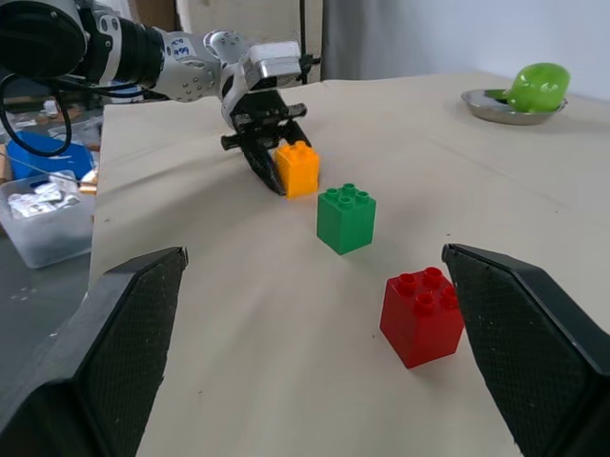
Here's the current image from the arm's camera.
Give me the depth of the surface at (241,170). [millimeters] Roughly 405 millimeters
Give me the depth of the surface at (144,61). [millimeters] Roughly 340 millimeters
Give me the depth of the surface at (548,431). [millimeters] Roughly 64 millimeters
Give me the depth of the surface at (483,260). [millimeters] Roughly 86 millimeters
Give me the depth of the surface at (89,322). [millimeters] Roughly 63 millimeters
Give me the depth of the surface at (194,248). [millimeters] Roughly 291 millimeters
